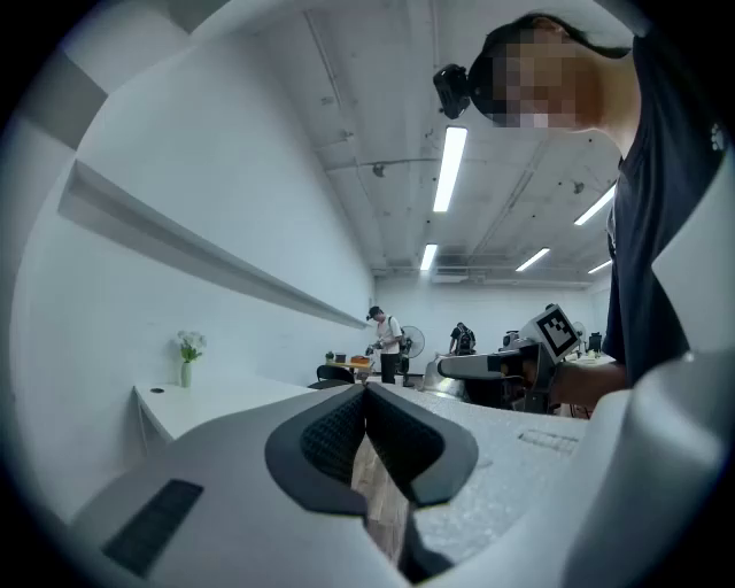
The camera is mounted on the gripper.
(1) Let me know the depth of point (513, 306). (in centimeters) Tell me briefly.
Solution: Point (513, 306) appears at a camera distance of 456.4 centimeters.
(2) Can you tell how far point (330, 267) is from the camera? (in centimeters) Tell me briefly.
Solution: The range from the camera to point (330, 267) is 220.9 centimeters.
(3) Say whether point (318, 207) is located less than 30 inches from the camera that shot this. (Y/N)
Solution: N
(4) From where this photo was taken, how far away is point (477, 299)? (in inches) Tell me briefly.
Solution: In camera coordinates, point (477, 299) has a depth of 190.1 inches.
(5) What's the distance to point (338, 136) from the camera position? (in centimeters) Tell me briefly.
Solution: The depth of point (338, 136) is 154.1 centimeters.
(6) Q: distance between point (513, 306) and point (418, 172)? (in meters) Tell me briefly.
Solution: Taking depth into account, point (513, 306) and point (418, 172) are 5.042 meters apart.
